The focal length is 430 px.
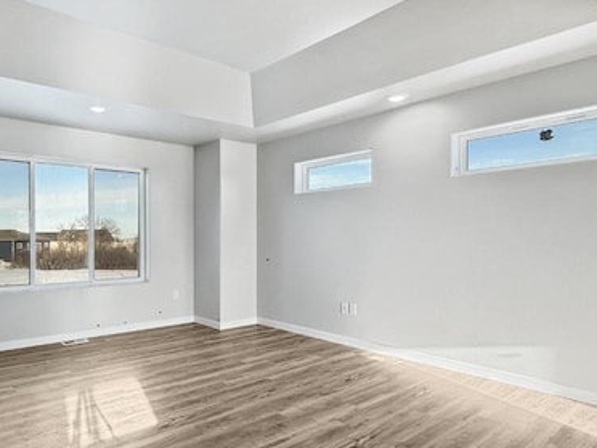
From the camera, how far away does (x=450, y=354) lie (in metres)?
4.18

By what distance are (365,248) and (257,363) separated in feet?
5.61

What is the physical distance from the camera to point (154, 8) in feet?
10.2

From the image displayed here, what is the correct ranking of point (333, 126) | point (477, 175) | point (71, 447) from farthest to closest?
point (333, 126) > point (477, 175) > point (71, 447)

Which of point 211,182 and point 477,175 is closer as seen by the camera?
point 477,175

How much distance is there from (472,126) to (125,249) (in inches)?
156

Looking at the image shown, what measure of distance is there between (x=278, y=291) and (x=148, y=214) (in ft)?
6.45

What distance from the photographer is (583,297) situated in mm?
3582

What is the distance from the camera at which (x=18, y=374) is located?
10.6ft

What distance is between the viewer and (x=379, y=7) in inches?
134

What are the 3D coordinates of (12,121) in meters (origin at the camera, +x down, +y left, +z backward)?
(-1.08, 3.00, -4.07)

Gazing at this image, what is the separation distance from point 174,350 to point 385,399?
2161 millimetres

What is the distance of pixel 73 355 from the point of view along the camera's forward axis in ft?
12.7

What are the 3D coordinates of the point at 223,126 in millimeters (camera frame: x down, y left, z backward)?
(-1074, 868, -4775)

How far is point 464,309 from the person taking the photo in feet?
13.5

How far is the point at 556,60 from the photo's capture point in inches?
144

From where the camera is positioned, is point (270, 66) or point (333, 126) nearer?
point (270, 66)

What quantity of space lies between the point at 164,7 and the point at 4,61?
1.28 meters

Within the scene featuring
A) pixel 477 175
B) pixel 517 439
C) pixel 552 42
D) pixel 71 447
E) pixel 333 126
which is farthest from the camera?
pixel 333 126

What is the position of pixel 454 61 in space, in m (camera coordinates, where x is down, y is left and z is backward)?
(-1.17, -1.09, -3.54)

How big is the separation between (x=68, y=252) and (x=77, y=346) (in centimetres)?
110

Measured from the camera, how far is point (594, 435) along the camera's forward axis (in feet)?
9.69

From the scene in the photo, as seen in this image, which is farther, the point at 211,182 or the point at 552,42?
the point at 211,182
